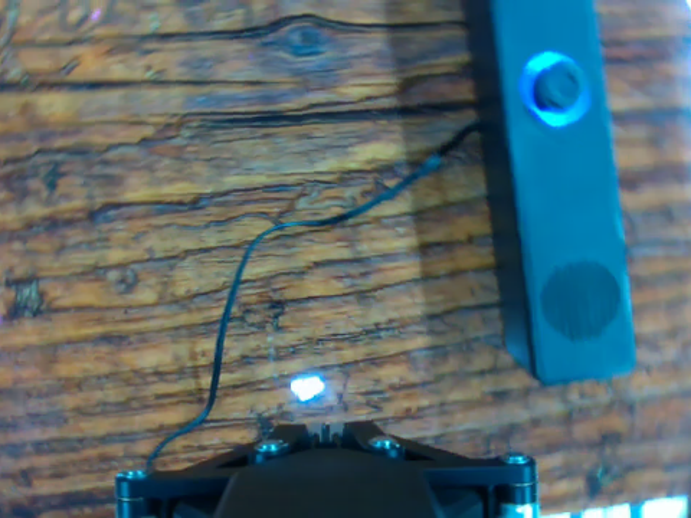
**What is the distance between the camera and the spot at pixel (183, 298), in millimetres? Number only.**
410

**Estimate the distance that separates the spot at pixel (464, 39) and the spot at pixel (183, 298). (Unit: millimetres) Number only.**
240

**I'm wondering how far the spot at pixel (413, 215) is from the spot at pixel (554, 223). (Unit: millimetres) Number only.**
89

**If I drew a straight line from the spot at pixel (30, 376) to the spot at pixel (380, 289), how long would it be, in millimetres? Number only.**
228

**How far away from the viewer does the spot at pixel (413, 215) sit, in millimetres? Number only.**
415

